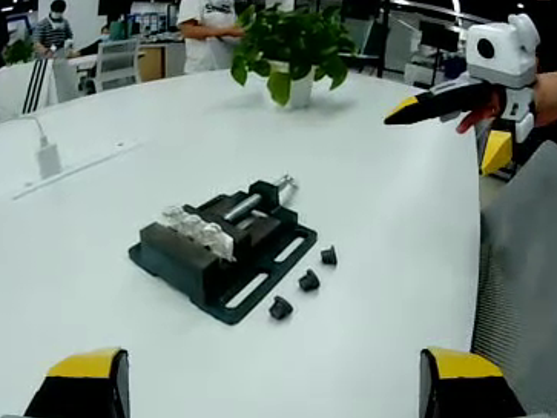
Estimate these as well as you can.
camera-nearest of the spot at pixel 8,288 and the spot at pixel 40,368: The spot at pixel 40,368.
depth to the spot at pixel 220,91: 41.3 inches.
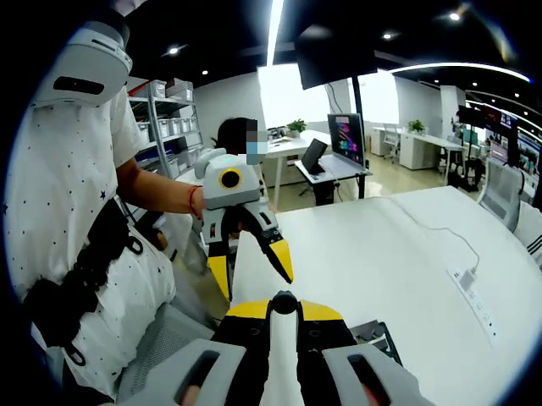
camera-nearest of the spot at pixel 312,241 and the dark rubber stopper @ 284,302: The dark rubber stopper @ 284,302.
depth to the spot at pixel 170,254: 63.0 inches.
